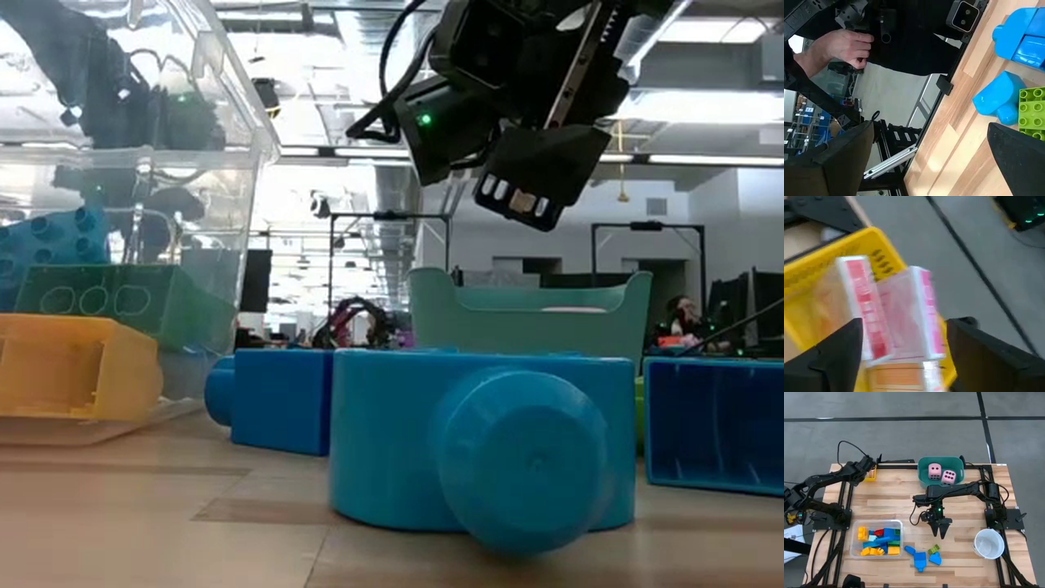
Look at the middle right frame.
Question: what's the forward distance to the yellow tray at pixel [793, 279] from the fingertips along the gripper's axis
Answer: 6cm.

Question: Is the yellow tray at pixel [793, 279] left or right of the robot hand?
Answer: Left.

